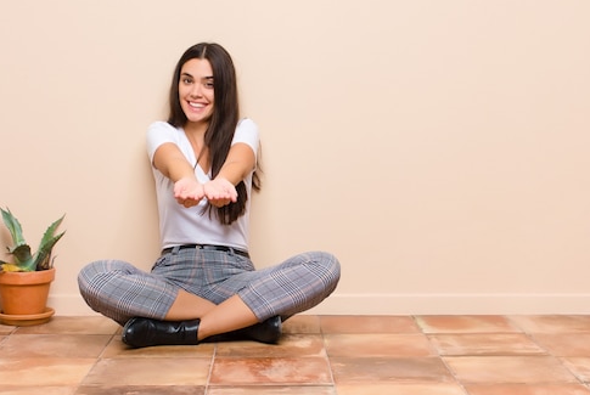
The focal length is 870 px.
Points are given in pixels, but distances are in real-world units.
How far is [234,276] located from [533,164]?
3.80 feet

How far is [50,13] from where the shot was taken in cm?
299

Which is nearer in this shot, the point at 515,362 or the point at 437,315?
the point at 515,362

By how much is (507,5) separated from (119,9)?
1.36m

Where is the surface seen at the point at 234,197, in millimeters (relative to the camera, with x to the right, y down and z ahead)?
(-178, 0, 2563)

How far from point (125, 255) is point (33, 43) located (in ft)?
2.62

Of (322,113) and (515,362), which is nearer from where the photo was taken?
(515,362)

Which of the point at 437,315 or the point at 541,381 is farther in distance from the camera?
the point at 437,315

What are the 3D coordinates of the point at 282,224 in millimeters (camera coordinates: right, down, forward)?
(-43, 95, 3091)

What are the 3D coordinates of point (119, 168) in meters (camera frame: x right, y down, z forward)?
(-0.61, -0.10, 3.04)

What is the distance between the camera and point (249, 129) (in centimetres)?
293

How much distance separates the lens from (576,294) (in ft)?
10.4

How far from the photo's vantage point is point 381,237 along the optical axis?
311 centimetres

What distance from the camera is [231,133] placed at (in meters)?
2.93

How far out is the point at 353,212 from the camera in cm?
310

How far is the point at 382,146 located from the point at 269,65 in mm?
491

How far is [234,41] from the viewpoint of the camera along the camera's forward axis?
301 centimetres

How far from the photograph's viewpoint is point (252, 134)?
9.56ft

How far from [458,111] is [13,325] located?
1687 millimetres

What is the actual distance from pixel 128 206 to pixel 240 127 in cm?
50

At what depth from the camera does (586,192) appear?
315 centimetres
